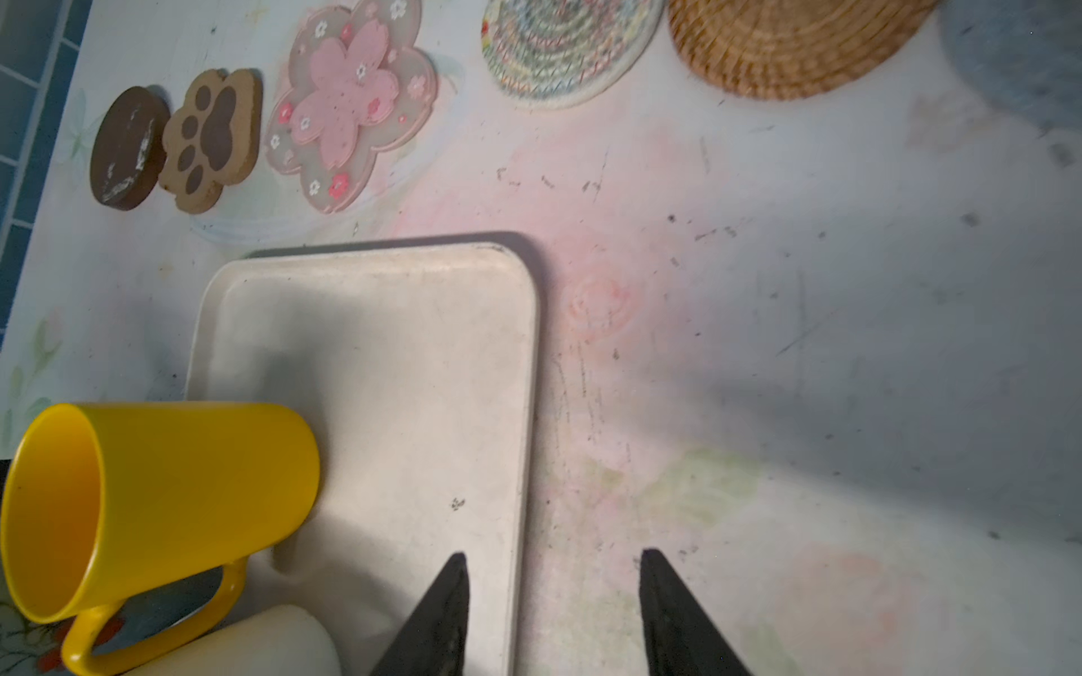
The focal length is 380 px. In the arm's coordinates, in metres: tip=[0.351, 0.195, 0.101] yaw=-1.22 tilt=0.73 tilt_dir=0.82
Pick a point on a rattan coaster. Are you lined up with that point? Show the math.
Rattan coaster: at (790, 47)
Where the gripper would land if lowered vertically: (617, 502)
Error right in the image ≈ 0.085 m
Error up in the image ≈ 0.185 m
Image right, in the arm's axes = (cos(yaw), sin(yaw)) = (cos(-1.22), sin(-1.22)) = (0.344, -0.939)
Image up, in the arm's axes = (-sin(yaw), cos(yaw)) = (0.939, 0.344)
Move = error right × image right + error up × image up = 0.085 × (0.344, -0.939) + 0.185 × (0.939, 0.344) = (0.203, -0.016) m
Goal = tip + move = (0.351, 0.195) + (0.203, -0.016) = (0.554, 0.179) m
Length of the move = √(0.203² + (-0.016)²) = 0.204 m
Lined up (within 0.02 m)? 0.204 ≥ 0.02, so no
